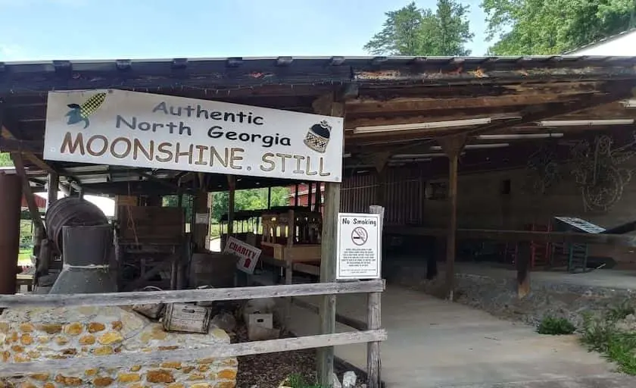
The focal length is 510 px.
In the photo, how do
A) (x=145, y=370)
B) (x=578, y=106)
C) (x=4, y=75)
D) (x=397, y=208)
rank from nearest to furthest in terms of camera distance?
(x=4, y=75), (x=145, y=370), (x=578, y=106), (x=397, y=208)

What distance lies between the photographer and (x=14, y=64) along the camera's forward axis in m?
3.77

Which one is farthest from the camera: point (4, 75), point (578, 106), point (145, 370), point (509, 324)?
point (509, 324)

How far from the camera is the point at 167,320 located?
491 cm

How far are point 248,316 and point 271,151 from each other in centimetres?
272

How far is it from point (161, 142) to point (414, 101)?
2857mm

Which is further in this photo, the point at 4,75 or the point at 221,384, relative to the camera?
the point at 221,384

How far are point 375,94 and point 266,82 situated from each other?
1.51m

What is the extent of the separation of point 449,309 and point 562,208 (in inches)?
162

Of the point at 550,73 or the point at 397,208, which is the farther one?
the point at 397,208

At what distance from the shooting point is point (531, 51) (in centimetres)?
2523

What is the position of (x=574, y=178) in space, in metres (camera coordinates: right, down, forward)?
(5.25, -0.32, 10.47)

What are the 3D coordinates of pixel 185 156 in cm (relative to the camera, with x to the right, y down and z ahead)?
(-114, -32, 441)

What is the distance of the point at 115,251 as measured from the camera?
8.35 meters

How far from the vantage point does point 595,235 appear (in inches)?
280

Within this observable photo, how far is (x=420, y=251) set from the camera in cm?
1423

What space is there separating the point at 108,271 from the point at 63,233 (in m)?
0.68

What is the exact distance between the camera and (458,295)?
30.4 feet

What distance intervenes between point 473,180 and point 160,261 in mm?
8006

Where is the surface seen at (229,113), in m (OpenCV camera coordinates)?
(-0.79, -0.72, 4.59)

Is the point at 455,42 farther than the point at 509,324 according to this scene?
Yes

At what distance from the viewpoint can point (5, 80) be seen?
385cm

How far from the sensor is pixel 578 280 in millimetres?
8109
